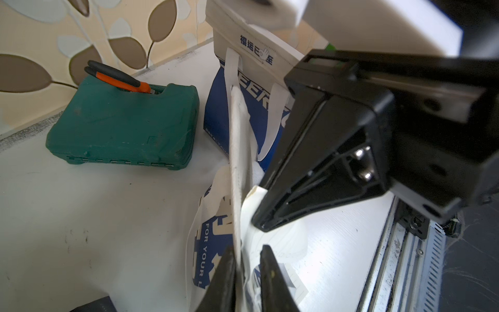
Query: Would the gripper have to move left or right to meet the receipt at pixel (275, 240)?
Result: Right
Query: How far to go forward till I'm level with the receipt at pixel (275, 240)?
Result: 41 millimeters
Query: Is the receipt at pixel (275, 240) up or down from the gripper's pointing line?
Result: Down
